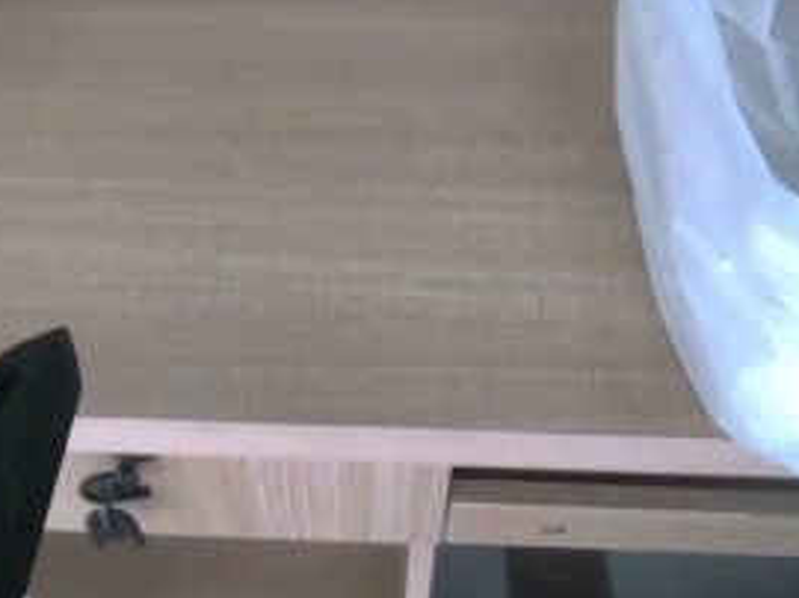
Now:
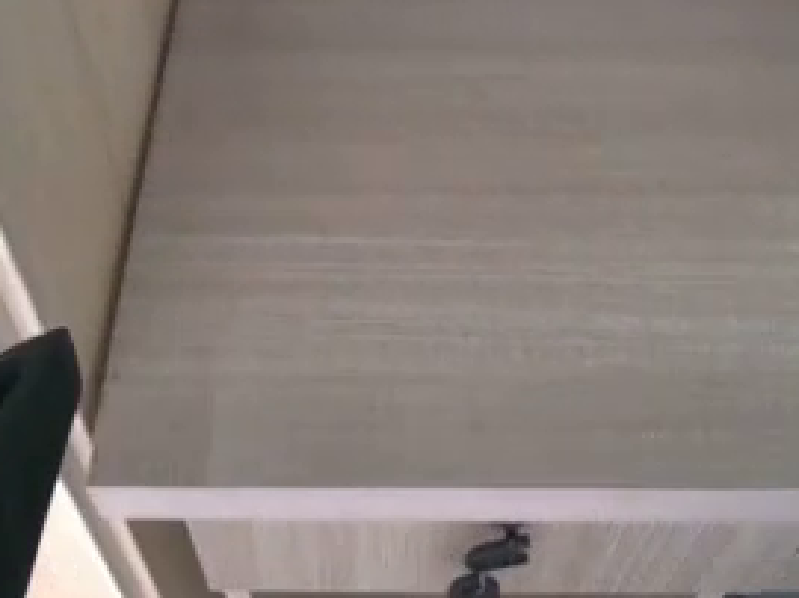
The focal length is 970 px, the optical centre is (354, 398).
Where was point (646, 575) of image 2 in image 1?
[314, 518]
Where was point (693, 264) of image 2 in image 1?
[335, 209]
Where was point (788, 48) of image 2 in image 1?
[503, 4]
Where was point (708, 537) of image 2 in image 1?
[345, 477]
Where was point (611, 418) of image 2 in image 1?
[204, 352]
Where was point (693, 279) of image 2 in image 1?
[331, 223]
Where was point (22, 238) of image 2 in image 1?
out of view
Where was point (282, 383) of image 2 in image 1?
out of view
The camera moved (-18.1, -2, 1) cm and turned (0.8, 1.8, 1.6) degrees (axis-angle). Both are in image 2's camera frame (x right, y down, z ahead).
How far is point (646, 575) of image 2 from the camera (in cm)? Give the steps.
Same point in image 1: (314, 518)
Lens distortion: small
With the camera's turn undone = (314, 518) rotated by (-0.8, -1.8, -1.6) degrees = (287, 533)
Parallax in x = 287 - 646 = -359 px
Pixels from centre = 287 - 354 = -67 px
Depth = (focal length * move right - pixels from centre * move ahead) / parallax = (970 * (-18.1) - (-67) * 1) / (-359) = (-17557 - (-67)) / (-359) = -17490 / (-359) = 48.7 cm
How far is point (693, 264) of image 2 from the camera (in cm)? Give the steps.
Same point in image 1: (335, 209)
Lens distortion: small
With the camera's turn undone = (335, 209) rotated by (-0.8, -1.8, -1.6) degrees = (300, 224)
Parallax in x = 300 - 693 = -393 px
Pixels from centre = 300 - 354 = -54 px
Depth = (focal length * move right - pixels from centre * move ahead) / parallax = (970 * (-18.1) - (-54) * 1) / (-393) = (-17557 - (-54)) / (-393) = -17503 / (-393) = 44.5 cm
